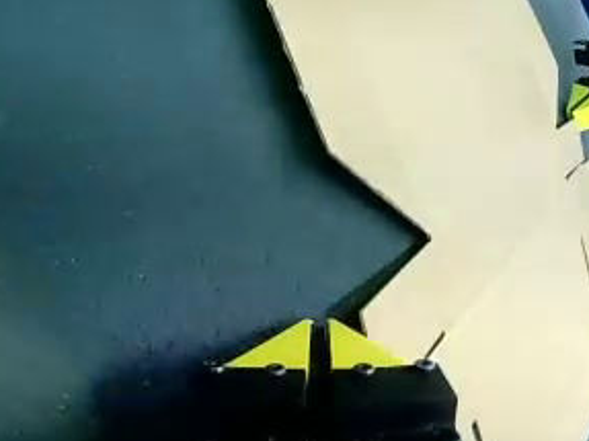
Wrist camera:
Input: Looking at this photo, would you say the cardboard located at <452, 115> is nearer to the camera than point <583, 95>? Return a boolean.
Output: true
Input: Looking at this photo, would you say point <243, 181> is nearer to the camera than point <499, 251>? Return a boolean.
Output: true
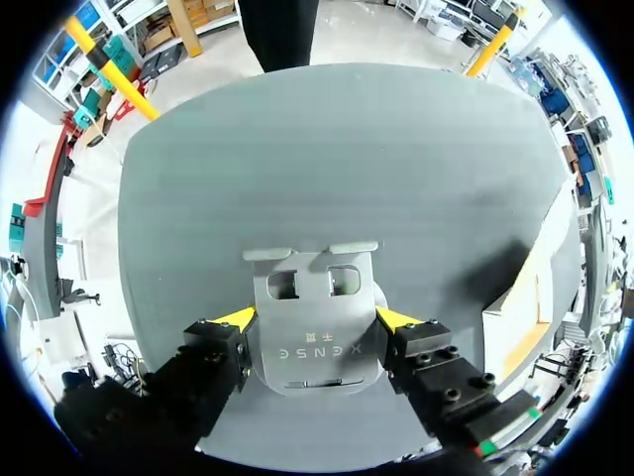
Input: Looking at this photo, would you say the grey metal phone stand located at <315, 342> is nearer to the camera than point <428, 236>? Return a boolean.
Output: true
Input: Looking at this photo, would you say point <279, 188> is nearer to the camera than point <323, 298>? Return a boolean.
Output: false
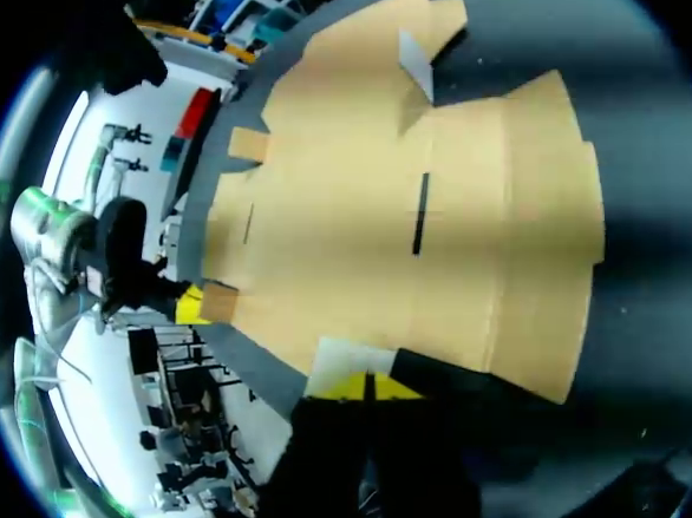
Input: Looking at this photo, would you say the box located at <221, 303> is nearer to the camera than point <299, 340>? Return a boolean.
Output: false
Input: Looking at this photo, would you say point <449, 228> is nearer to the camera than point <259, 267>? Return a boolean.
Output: true
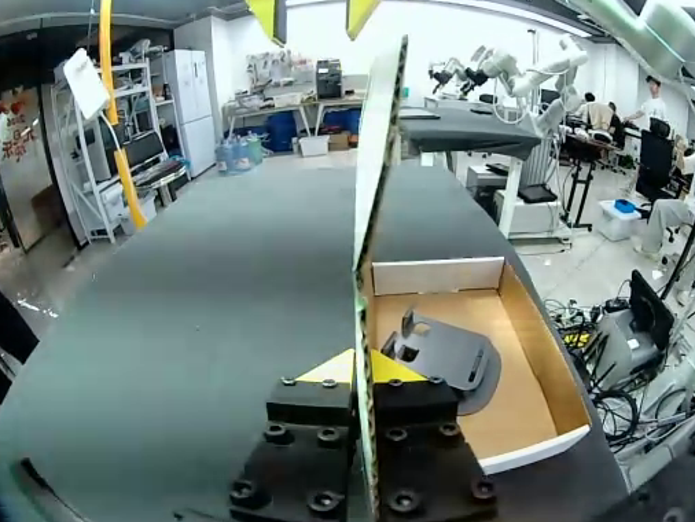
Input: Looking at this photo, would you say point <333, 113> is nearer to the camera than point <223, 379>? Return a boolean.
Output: false
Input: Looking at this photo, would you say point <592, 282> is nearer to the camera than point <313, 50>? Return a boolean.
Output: true
